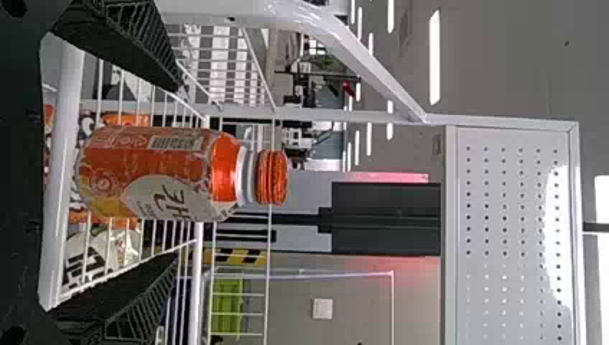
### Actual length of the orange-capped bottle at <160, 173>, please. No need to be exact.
130 millimeters

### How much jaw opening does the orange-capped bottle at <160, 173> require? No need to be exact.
59 millimeters

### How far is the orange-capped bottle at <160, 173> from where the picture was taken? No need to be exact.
189 millimeters

